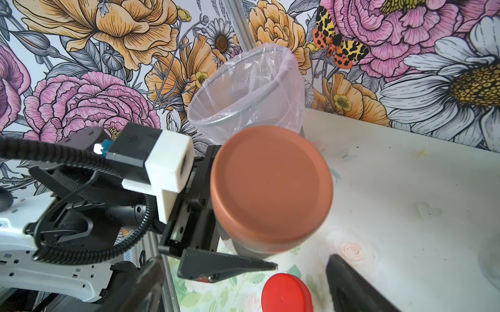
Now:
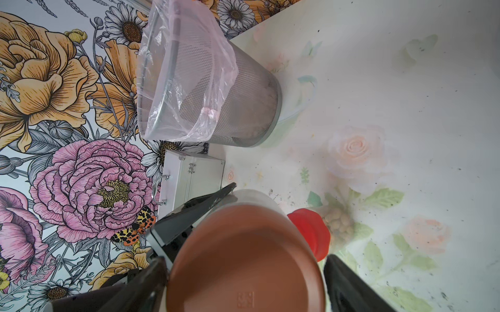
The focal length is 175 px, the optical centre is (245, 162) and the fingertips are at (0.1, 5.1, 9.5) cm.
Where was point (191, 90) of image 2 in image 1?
[263, 120]
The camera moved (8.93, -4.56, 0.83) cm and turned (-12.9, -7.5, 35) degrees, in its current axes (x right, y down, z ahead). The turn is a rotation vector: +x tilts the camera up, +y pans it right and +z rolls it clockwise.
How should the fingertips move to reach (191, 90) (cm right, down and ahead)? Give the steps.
Same point in image 1: (263, 120)
Lens distortion: small
Without the rotation = (263, 120) rotated by (12.9, 7.5, -35) degrees = (245, 66)
Disparity in x = 245 − 191 = 54 px
Pixels from centre = 245 − 245 = 0 px
Depth = (focal length × move right − pixels from centre × move ahead) ÷ disparity = (175 × 8.93 − 0 × 0.83) ÷ 54 = (1562.75 − 0) ÷ 54 = 1562.75 ÷ 54 = 28.9 cm
Right of the camera ≈ -8.9 cm
Down from the camera ≈ -11.2 cm
Offset = (right, down, depth) − fingertips = (-8.9, -11.2, 28.9) − (0.1, 5.1, 9.5) = (-9.0, -16.3, 19.4) cm
Between the fingers? no
